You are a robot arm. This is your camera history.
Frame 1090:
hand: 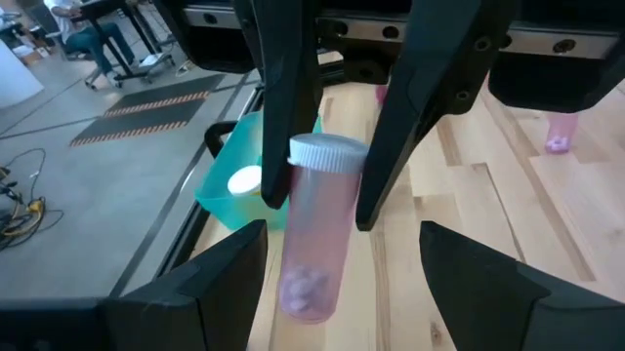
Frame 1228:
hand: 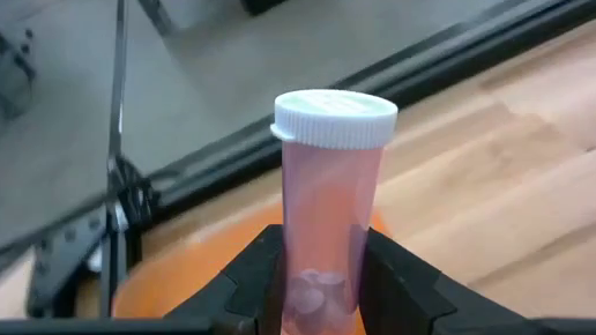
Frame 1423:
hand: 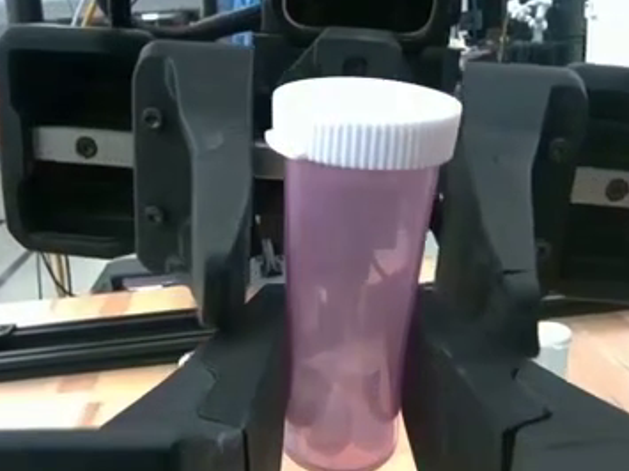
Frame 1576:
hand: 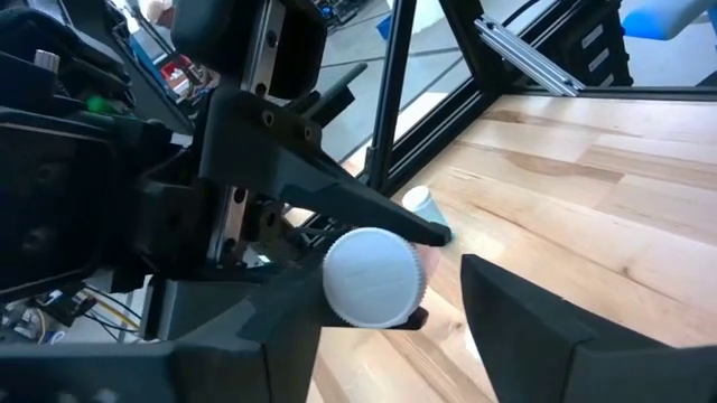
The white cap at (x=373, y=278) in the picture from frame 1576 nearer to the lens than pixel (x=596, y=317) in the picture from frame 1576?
no
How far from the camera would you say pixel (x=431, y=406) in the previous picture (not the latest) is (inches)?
3.3 inches
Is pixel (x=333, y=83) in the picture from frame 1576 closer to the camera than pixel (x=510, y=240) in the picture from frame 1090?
no
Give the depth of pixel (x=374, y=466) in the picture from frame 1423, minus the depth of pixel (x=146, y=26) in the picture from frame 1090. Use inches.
-148.2 inches
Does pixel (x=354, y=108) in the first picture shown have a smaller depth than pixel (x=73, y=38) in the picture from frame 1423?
no
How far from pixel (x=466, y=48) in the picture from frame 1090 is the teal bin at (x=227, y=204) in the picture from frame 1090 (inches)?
12.0 inches
